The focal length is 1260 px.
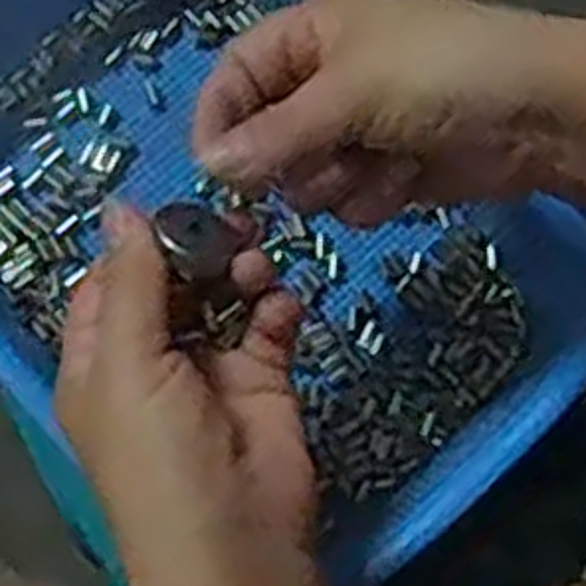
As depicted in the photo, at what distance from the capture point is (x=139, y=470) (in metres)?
0.383

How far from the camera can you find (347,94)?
39.0cm

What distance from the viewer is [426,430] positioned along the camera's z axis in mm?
542

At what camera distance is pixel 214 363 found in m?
0.436

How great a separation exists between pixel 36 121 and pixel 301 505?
9.61 inches

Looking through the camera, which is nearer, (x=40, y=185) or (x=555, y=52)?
(x=555, y=52)

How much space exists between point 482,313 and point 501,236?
0.035m

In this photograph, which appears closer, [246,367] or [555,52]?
[555,52]

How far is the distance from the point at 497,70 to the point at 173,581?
18.0 cm

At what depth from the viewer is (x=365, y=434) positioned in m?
0.540

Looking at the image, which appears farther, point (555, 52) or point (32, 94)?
point (32, 94)

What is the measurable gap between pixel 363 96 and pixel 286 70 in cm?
4.3

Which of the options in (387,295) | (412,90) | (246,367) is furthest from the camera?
(387,295)

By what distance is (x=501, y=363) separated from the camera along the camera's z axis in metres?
0.546

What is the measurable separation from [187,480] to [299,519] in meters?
0.039

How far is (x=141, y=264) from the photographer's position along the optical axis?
0.403 meters

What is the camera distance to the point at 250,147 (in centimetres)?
40.0

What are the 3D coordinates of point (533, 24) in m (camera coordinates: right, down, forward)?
(0.075, -0.084, 0.391)

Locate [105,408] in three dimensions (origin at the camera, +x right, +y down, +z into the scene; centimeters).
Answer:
(-5.8, 3.5, 39.3)

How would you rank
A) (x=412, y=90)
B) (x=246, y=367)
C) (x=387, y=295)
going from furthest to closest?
(x=387, y=295)
(x=246, y=367)
(x=412, y=90)

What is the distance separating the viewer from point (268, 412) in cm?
41.9

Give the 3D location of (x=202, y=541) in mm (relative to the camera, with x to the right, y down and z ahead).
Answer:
(-26, 72, 378)

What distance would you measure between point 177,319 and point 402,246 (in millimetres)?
150
